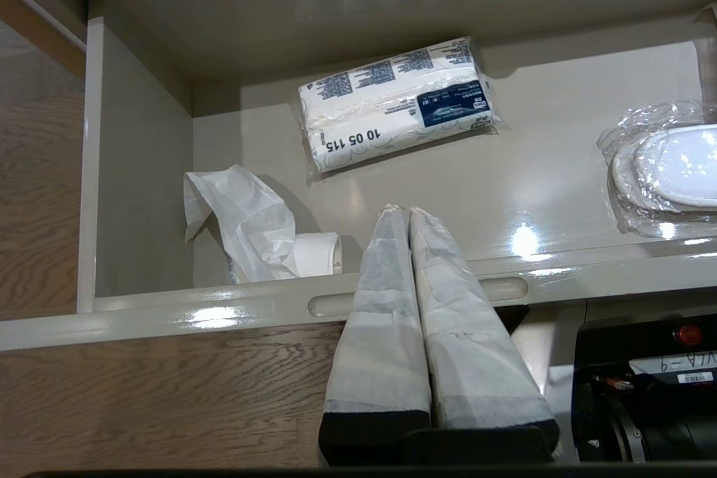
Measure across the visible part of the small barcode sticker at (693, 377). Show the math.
Real span ≈ 4.3 cm
Endpoints: (678, 379), (712, 376)
Span in the image = √((712 − 678)² + (379 − 376)²) = 34 px
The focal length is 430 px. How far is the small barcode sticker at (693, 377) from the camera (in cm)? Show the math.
Distance = focal length × real span ÷ span in the image = 430 × 4.3 ÷ 34 = 54.4 cm
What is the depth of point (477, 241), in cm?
45.4
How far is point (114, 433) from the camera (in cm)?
88.1
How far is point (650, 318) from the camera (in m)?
0.566
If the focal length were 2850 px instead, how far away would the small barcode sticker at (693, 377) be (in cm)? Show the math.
Distance = focal length × real span ÷ span in the image = 2850 × 4.3 ÷ 34 = 360.4 cm
